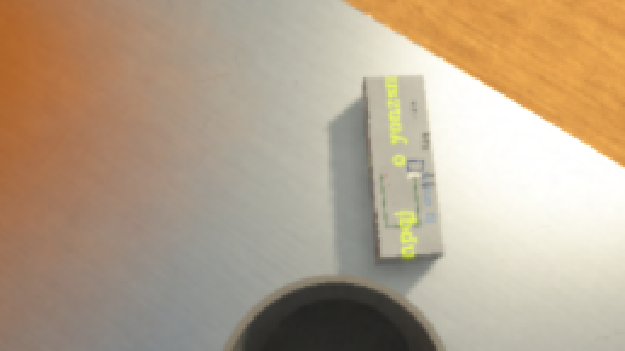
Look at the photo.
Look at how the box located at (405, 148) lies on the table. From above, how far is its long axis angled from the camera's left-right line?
about 87°

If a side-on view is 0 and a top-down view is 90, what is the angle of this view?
about 72°

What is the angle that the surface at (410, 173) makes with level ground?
about 0°

